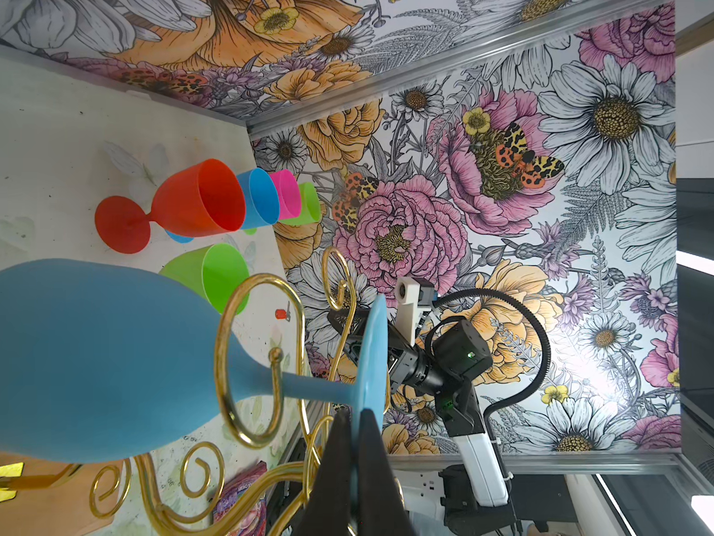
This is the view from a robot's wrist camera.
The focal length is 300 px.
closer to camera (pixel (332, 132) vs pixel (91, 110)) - pixel (91, 110)
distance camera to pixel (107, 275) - 12.1cm
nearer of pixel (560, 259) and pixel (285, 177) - pixel (285, 177)
